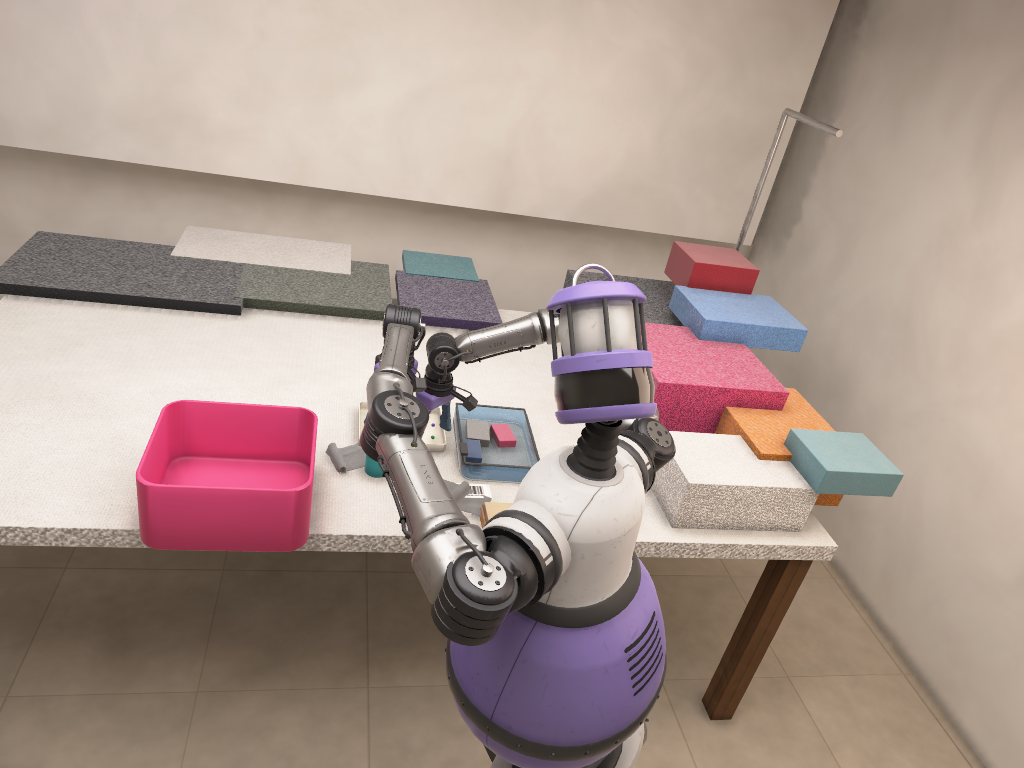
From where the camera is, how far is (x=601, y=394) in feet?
3.350

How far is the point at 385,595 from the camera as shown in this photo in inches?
94.41

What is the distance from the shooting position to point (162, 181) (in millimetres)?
3099

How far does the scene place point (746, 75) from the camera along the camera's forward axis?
306.3 centimetres

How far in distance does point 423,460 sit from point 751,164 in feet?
8.804

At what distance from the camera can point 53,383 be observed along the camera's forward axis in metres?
1.837

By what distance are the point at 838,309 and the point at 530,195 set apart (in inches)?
53.83

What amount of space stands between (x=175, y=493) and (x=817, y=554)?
149.6 cm

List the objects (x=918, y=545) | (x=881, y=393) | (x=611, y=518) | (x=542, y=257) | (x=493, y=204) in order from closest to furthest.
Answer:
1. (x=611, y=518)
2. (x=918, y=545)
3. (x=881, y=393)
4. (x=493, y=204)
5. (x=542, y=257)

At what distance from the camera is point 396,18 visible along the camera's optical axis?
273.3 cm

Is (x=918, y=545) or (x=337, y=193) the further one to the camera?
(x=337, y=193)

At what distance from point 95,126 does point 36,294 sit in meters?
0.904

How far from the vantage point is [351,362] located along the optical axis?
7.227 ft

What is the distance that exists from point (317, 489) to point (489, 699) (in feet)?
2.385

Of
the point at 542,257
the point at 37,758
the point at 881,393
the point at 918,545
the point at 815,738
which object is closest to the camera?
the point at 37,758

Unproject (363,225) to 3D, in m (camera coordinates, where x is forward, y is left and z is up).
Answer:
(3.342, 0.668, 0.713)

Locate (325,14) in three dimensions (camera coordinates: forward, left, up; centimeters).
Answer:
(268.6, 67.4, 133.6)

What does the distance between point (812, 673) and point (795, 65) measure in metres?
2.366

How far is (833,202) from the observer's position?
10.346 feet

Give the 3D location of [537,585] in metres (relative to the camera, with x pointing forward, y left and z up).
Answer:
(1.013, -0.035, -0.275)

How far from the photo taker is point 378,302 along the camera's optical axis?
8.227 ft

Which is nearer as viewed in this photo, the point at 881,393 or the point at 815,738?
the point at 815,738

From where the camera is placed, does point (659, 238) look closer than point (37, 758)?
No
